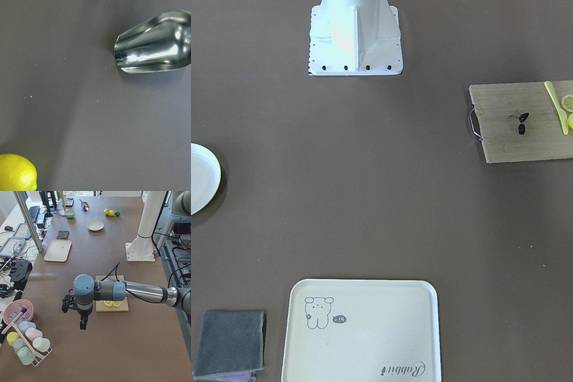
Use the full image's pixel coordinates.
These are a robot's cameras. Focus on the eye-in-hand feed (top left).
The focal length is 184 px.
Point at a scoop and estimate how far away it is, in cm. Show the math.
Position in the image: (161, 42)
Edge pixels: (167, 11), (179, 68)
Apparent span = sqrt((179 - 167)^2 + (68 - 11)^2) = 58 px
Actual span ≈ 9.6 cm
Distance from the camera = focal length * actual span / apparent span = 184 * 9.6 / 58 = 30.5 cm
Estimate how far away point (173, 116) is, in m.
0.34
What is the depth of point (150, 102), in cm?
33.7
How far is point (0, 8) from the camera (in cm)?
32.0
